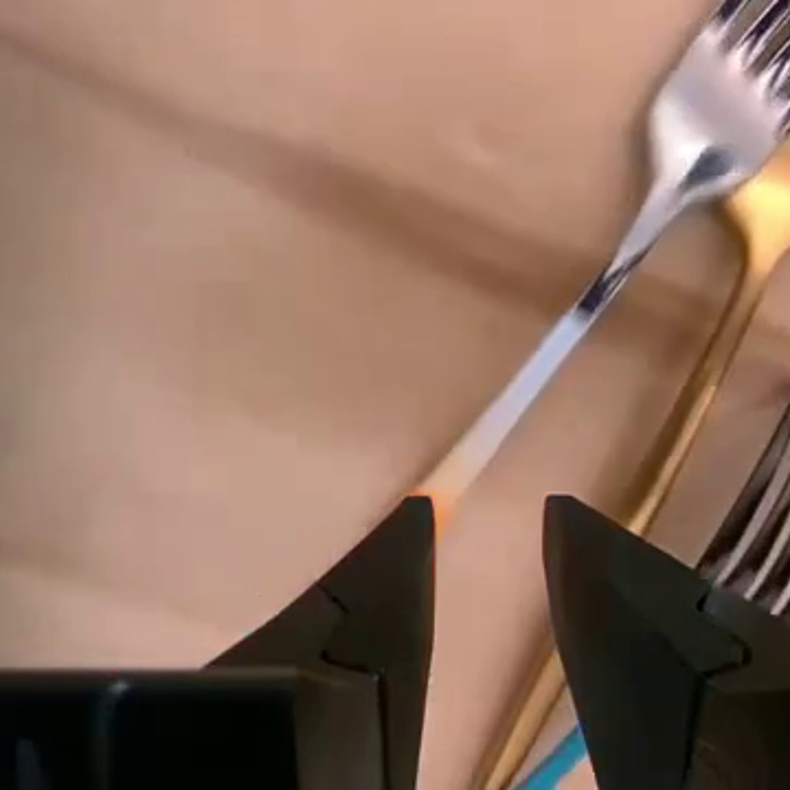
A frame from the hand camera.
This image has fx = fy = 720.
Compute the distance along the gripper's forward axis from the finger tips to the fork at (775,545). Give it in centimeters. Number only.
2.7
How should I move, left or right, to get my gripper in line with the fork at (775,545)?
right
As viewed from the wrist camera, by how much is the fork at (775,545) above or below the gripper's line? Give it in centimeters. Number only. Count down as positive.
+2.1
